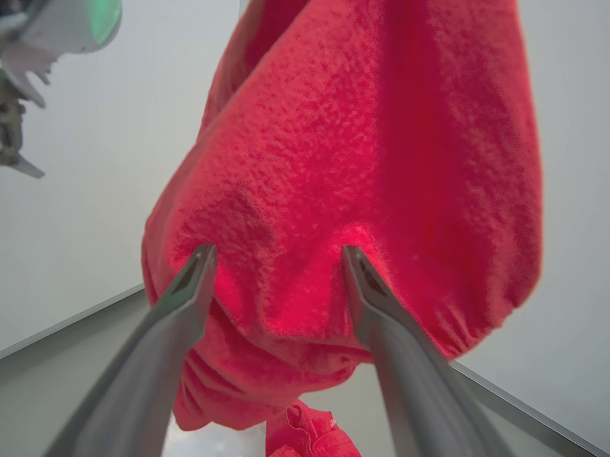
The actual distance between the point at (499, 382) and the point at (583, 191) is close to 38.5 cm.
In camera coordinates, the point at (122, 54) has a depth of 42.1 cm.
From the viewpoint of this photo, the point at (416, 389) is 6.5 cm away.
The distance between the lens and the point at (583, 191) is 48.3 cm.
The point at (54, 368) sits 52.1 cm from the camera.
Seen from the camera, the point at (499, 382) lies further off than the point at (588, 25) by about 22.0 cm.
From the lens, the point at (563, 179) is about 49.0 cm away.
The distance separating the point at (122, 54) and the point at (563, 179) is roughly 66.9 cm.
